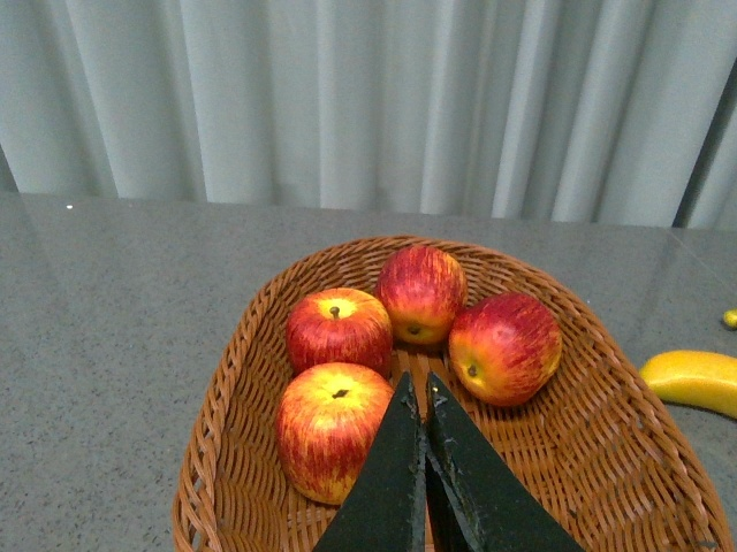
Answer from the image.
Question: What's nearer the camera in this picture, point (683, 227) or point (69, 329)?
Answer: point (69, 329)

Question: What depth would a depth sensor at the camera report for point (630, 528)? A rough figure will do. Say it as you would aloud.
Answer: two hundred seventeen millimetres

Question: Give me the range from the camera to point (264, 397). A rough figure will do. Say it as you would aloud.
Answer: two hundred eighty-two millimetres

Question: which is deeper point (364, 71) or point (45, 438)
Answer: point (364, 71)

Question: Distance from camera to point (554, 92): does it exceed 1000 millimetres? Write 1 for yes and 0 for no.
Answer: 0

Question: Could you tell me how far apart point (683, 227) and point (45, 438) really are? A rough figure will do. Say it as you would aloud.
Answer: seven hundred fifty-one millimetres

